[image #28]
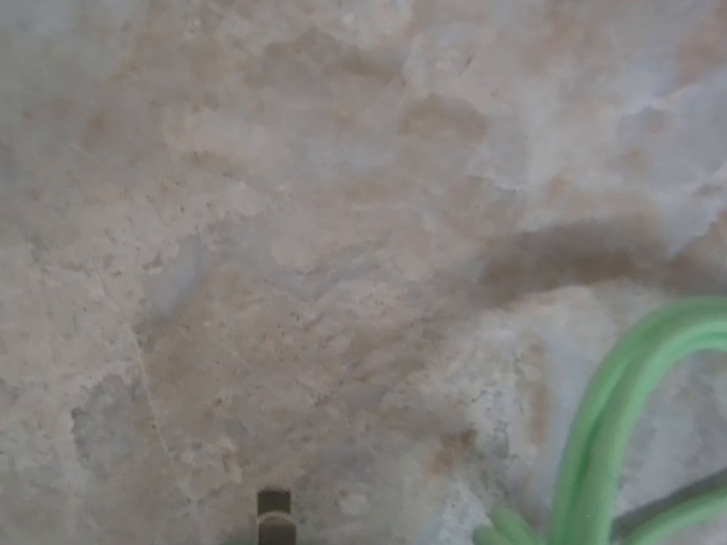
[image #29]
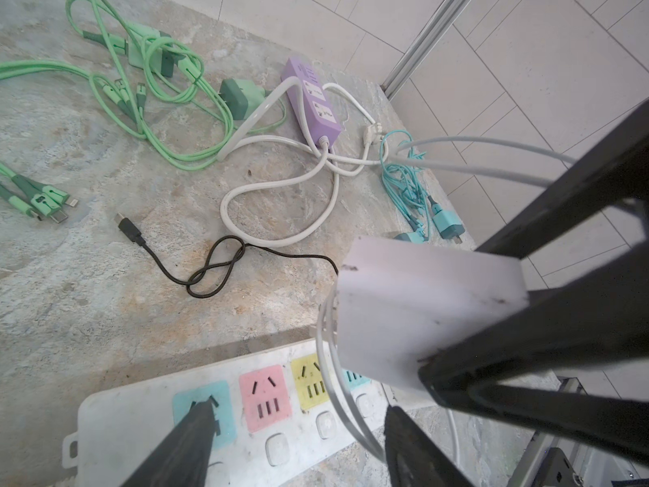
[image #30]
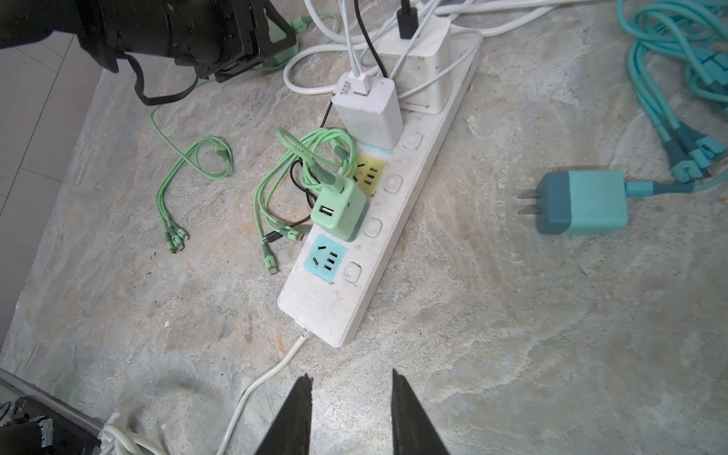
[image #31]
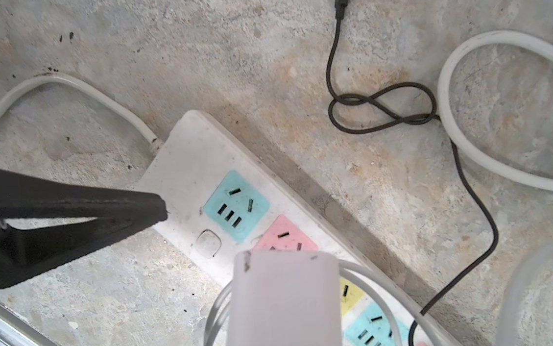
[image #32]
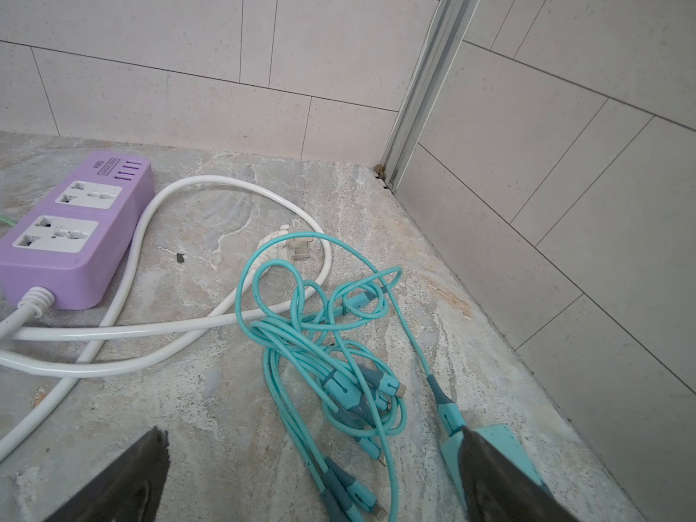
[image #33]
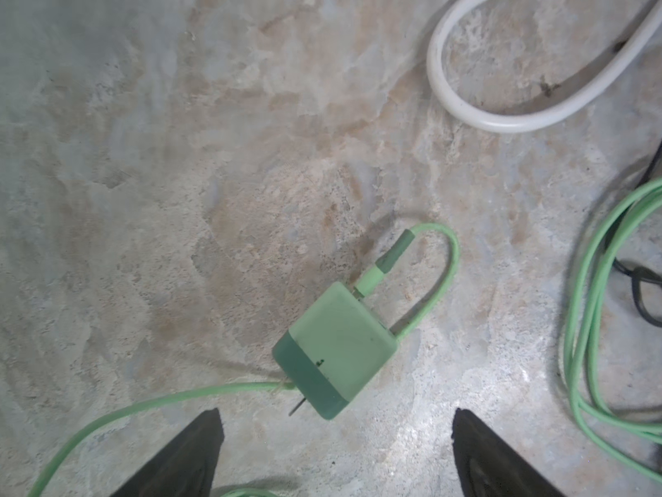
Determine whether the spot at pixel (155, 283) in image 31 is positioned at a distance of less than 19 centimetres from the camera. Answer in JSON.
{"estimate": false}
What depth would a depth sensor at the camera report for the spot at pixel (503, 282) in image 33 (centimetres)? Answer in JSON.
{"estimate_cm": 14.4}
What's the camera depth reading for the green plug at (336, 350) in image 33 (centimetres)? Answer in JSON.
{"estimate_cm": 12.2}
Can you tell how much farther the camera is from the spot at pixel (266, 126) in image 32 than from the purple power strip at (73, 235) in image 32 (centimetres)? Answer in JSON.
{"estimate_cm": 24.6}
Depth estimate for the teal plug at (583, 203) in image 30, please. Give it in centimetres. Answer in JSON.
{"estimate_cm": 18.1}
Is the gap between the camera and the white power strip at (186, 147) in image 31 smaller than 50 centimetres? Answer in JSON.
{"estimate": true}
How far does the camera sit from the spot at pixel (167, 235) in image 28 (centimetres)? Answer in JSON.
{"estimate_cm": 9.8}
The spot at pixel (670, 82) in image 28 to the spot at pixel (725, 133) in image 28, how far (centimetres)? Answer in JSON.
{"estimate_cm": 1.4}
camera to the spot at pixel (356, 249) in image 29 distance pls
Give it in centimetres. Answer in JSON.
{"estimate_cm": 9.6}
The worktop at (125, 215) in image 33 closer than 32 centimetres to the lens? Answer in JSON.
{"estimate": true}
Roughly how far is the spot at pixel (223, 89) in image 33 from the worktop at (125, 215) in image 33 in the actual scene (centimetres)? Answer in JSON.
{"estimate_cm": 8.5}
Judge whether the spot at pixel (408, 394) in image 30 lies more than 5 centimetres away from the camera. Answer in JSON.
{"estimate": true}
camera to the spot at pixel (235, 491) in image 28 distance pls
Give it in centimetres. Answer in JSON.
{"estimate_cm": 9.9}
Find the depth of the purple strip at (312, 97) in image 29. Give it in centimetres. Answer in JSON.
{"estimate_cm": 41.3}
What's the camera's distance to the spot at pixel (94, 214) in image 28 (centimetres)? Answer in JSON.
{"estimate_cm": 9.6}
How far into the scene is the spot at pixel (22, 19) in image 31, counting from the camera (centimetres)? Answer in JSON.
{"estimate_cm": 25.7}
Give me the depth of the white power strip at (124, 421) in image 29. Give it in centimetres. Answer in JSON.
{"estimate_cm": 13.2}
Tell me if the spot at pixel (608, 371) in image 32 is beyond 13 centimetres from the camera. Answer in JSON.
{"estimate": true}
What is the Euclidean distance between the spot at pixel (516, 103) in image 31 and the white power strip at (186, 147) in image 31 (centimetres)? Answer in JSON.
{"estimate_cm": 22.2}
